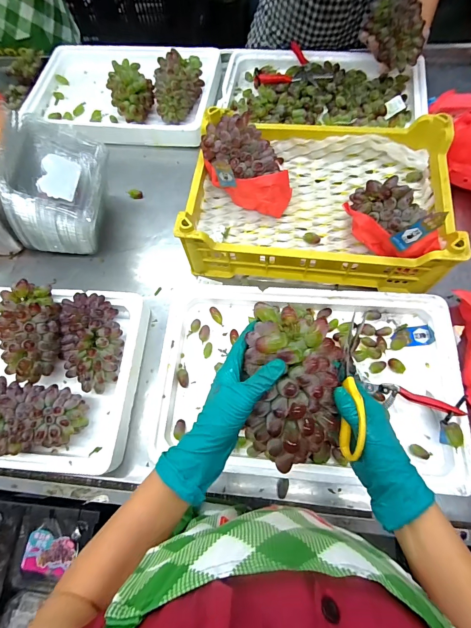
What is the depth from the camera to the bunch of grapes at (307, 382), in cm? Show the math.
Edge pixels: (289, 304), (287, 473)
Actual size across the line of sight ≈ 17.9 cm
Size in pixels = √((289 − 287)² + (473 − 304)²) = 169 px
Focal length ≈ 310 px
Depth = focal length × actual size ÷ size in pixels = 310 × 17.9 ÷ 169 = 32.8 cm
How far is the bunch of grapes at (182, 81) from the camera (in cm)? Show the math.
Edge pixels: (174, 49), (174, 124)
Actual size across the line of sight ≈ 17.8 cm
Size in pixels = 124 − 49 = 75 px
Depth = focal length × actual size ÷ size in pixels = 310 × 17.8 ÷ 75 = 73.6 cm
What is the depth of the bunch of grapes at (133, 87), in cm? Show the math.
Edge pixels: (127, 59), (128, 123)
Actual size across the line of sight ≈ 15.3 cm
Size in pixels = √((128 − 127)² + (123 − 59)²) = 64 px
Depth = focal length × actual size ÷ size in pixels = 310 × 15.3 ÷ 64 = 74.1 cm
